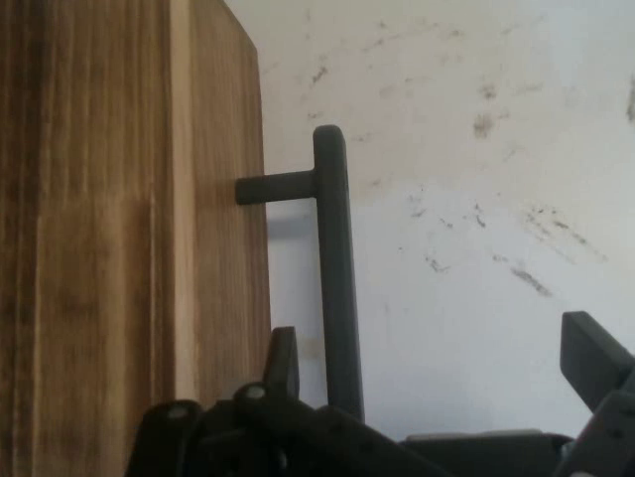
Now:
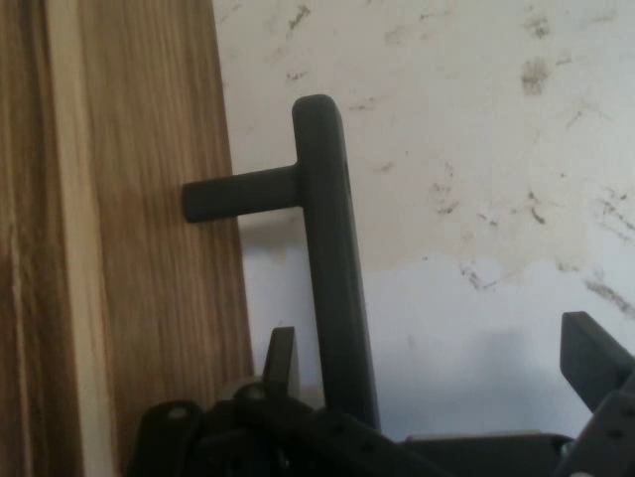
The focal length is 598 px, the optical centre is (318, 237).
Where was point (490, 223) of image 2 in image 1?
[447, 225]
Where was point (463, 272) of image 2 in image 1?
[427, 259]
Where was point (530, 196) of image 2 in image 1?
[476, 207]
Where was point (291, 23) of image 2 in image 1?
[313, 78]
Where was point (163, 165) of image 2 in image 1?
[226, 165]
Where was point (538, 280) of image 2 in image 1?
[478, 267]
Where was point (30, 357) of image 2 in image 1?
[157, 259]
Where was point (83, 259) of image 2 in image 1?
[185, 210]
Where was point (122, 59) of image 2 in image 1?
[209, 95]
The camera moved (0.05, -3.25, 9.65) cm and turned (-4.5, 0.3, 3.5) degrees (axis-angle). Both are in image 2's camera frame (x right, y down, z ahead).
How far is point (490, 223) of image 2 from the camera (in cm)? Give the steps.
In image 1: (447, 225)
Lens distortion: small
Without the rotation = (447, 225) rotated by (4.5, -0.3, -3.5) degrees = (442, 170)
Shift in y = 170 − 223 = -53 px
Pixels from centre = 170 − 237 = -67 px
Depth = (focal length × move down − pixels from centre × move ahead) ÷ shift = (598 × (-3.25) − (-67) × 9.65) ÷ (-53) = (-1943.5 − (-646.55)) ÷ (-53) = -1296.95 ÷ (-53) = 24.5 cm
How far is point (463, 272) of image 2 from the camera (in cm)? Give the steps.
In image 1: (427, 259)
Lens distortion: small
Without the rotation = (427, 259) rotated by (4.5, -0.3, -3.5) degrees = (424, 205)
Shift in y = 205 − 272 = -67 px
Pixels from centre = 205 − 237 = -32 px
Depth = (focal length × move down − pixels from centre × move ahead) ÷ shift = (598 × (-3.25) − (-32) × 9.65) ÷ (-67) = (-1943.5 − (-308.8)) ÷ (-67) = -1634.7 ÷ (-67) = 24.4 cm
